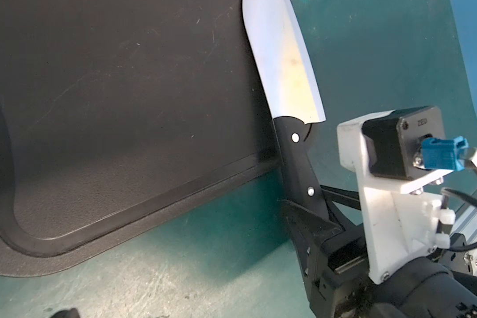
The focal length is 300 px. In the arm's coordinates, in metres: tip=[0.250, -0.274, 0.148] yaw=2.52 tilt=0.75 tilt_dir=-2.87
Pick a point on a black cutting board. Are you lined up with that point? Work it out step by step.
Black cutting board: at (105, 76)
Spot straight below the gripper: (130, 228)
Offset right in the image ≈ -0.021 m
Offset up in the image ≈ 0.099 m
Image right, in the arm's axes = (cos(yaw), sin(yaw)) = (cos(2.52), sin(2.52)) = (-0.813, 0.582)
Image up, in the arm's axes = (-sin(yaw), cos(yaw)) = (-0.582, -0.813)
Move = offset right * image right + offset up * image up = -0.021 * (-0.813, 0.582) + 0.099 * (-0.582, -0.813) = (-0.041, -0.093) m
New position = tip + move = (0.250, -0.274) + (-0.041, -0.093) = (0.209, -0.367) m
Distance to move = sqrt((-0.041)^2 + (-0.093)^2) = 0.102 m
Lined up (within 0.02 m)? 0.102 >= 0.02, so no
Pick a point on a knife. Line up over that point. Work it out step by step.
Knife: at (282, 49)
Spot straight below the gripper: (130, 228)
Offset right in the image ≈ 0.131 m
Offset up in the image ≈ 0.142 m
Image right, in the arm's axes = (cos(yaw), sin(yaw)) = (cos(2.52), sin(2.52)) = (-0.813, 0.582)
Image up, in the arm's axes = (-sin(yaw), cos(yaw)) = (-0.582, -0.813)
Move = offset right * image right + offset up * image up = 0.131 * (-0.813, 0.582) + 0.142 * (-0.582, -0.813) = (-0.189, -0.039) m
New position = tip + move = (0.250, -0.274) + (-0.189, -0.039) = (0.061, -0.313) m
Distance to move = sqrt((-0.189)^2 + (-0.039)^2) = 0.193 m
Lined up before the move (within 0.02 m)? 0.193 >= 0.02, so no
